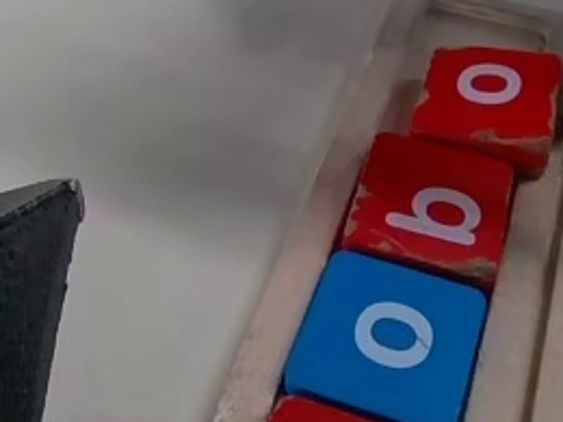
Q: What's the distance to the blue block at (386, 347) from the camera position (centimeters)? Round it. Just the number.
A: 15
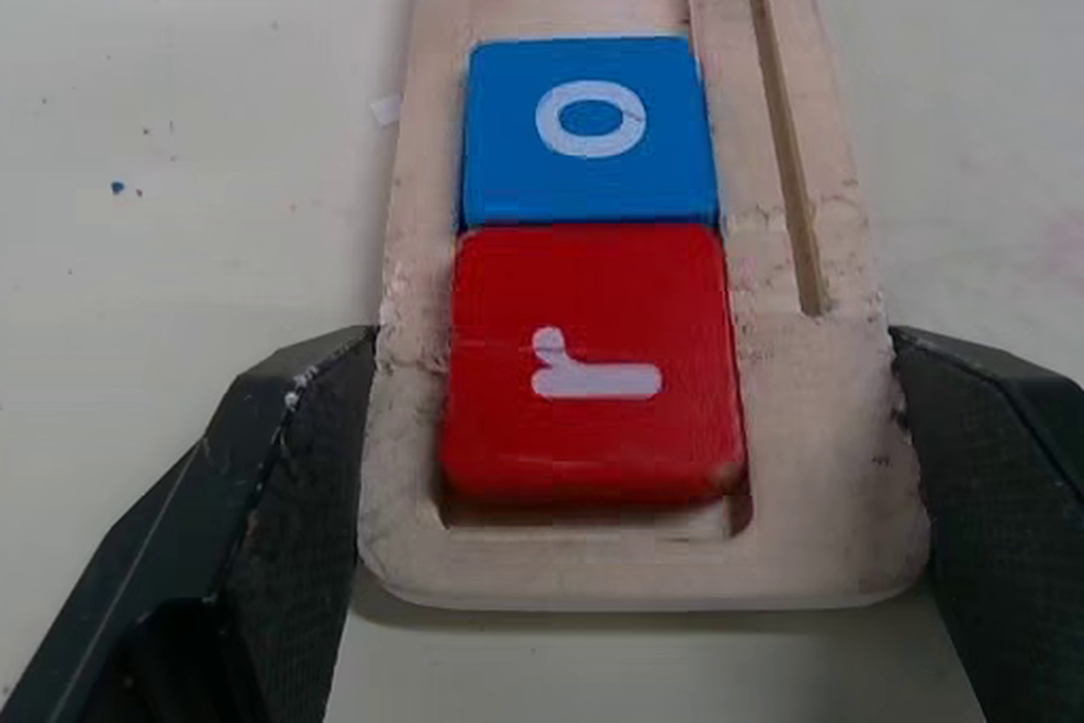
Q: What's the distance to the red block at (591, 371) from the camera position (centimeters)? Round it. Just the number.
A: 8
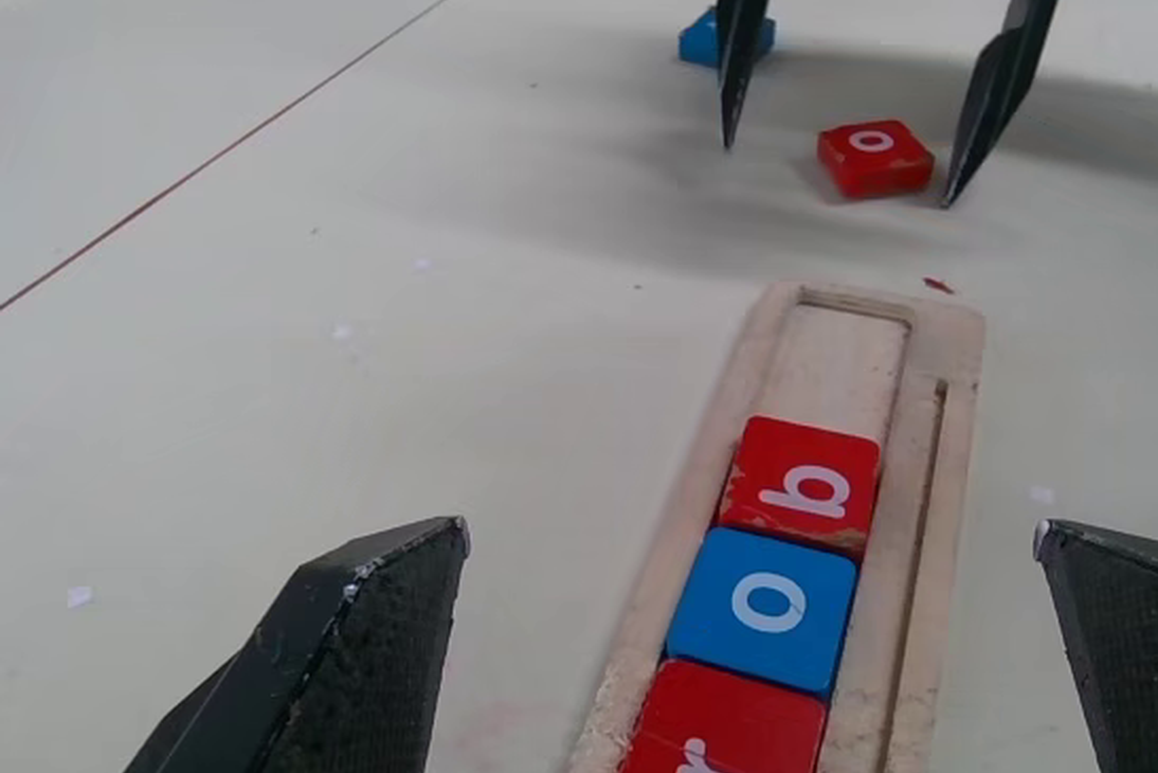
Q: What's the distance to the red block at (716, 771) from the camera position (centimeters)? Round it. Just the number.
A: 14
